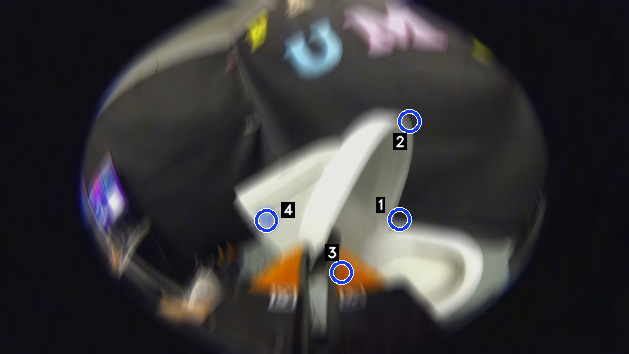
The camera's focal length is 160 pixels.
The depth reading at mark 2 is 51.1 cm.
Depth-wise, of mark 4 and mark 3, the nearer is mark 3.
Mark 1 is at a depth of 81.7 cm.
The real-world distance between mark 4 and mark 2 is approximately 61.9 cm.
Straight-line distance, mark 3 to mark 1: 86.5 cm.
